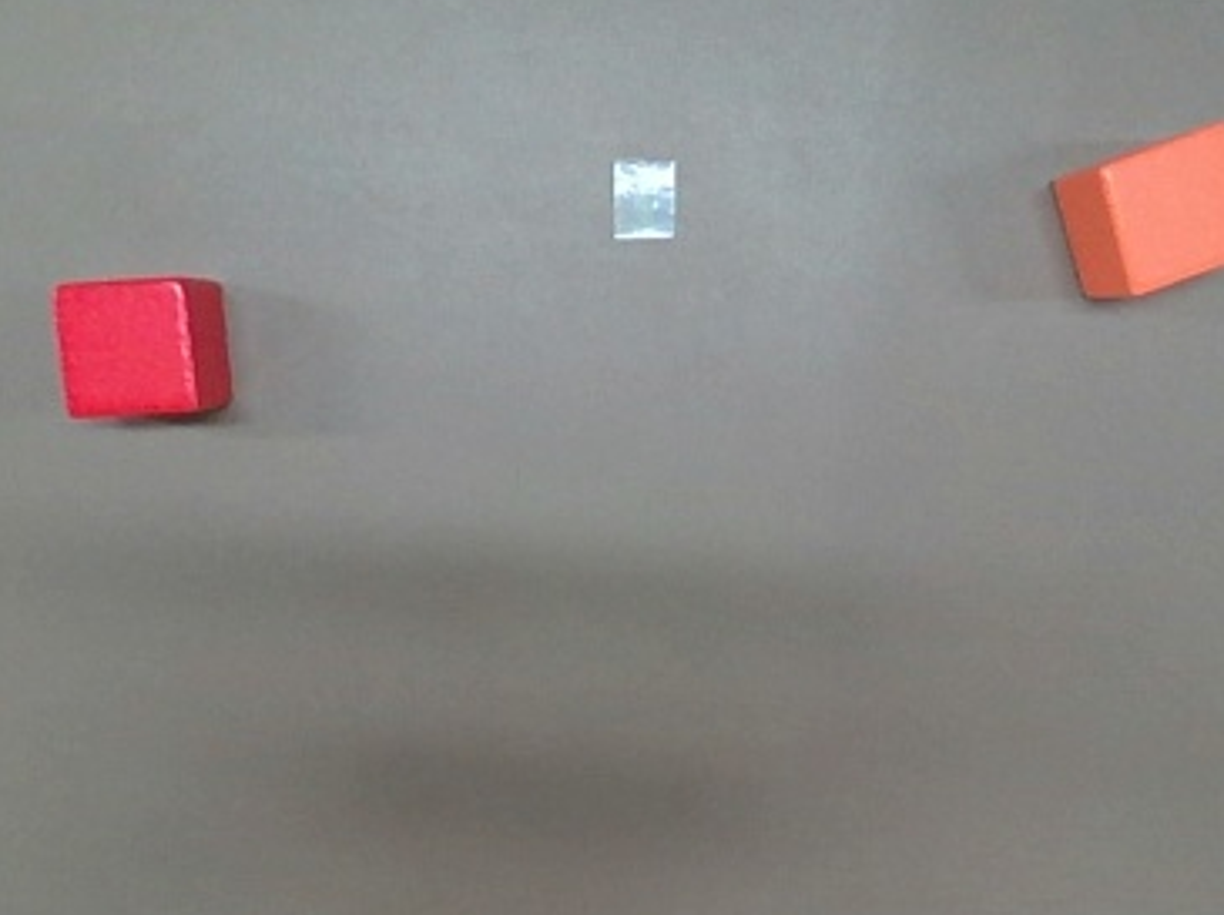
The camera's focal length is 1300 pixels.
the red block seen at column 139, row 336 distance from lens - 47.4 cm.
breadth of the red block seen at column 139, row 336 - 5.9 cm.
